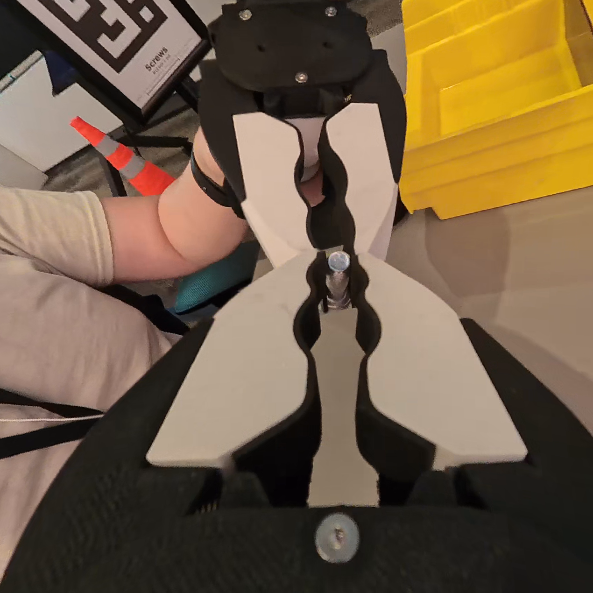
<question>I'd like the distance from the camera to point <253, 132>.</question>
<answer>0.161 m</answer>
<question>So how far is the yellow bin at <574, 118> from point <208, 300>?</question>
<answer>0.568 m</answer>
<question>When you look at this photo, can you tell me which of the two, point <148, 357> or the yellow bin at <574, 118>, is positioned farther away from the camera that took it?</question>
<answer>Point <148, 357></answer>
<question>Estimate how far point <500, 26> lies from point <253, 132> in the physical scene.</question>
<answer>0.338 m</answer>
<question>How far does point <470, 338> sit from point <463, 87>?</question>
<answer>0.411 m</answer>
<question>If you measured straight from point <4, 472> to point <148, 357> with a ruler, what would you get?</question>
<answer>0.132 m</answer>
